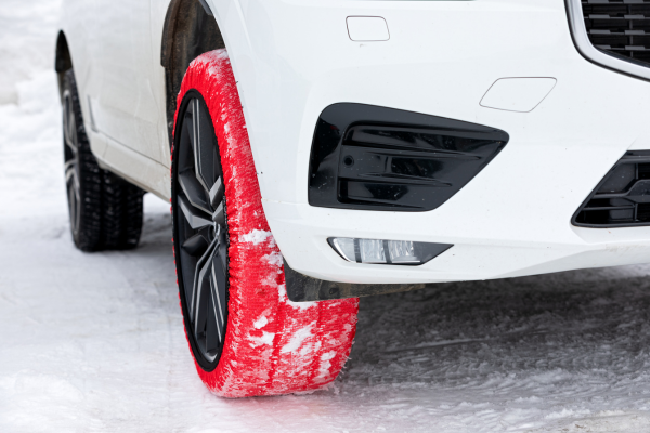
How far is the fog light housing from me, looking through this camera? The distance from the camera to the fog light housing comes out to 1.92 m.
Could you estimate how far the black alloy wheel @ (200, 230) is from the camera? The z-distance from the camera to the black alloy wheel @ (200, 230) is 2.43 m.
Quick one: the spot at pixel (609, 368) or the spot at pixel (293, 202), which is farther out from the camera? Between the spot at pixel (293, 202) and the spot at pixel (609, 368), the one lying at greater depth is the spot at pixel (609, 368).
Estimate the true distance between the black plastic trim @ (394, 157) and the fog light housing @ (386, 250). Measured point to point, the black plastic trim @ (394, 157) and the fog light housing @ (386, 250) are 0.18 m apart.
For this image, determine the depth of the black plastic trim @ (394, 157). Measured from the camera, the black plastic trim @ (394, 157) is 1.88 m away.
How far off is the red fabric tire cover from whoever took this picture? Seen from the camera, the red fabric tire cover lies at a depth of 2.10 m.
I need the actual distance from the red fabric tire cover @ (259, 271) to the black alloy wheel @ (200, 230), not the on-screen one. The Euclidean distance from the red fabric tire cover @ (259, 271) to the black alloy wheel @ (200, 230) measures 0.38 m.
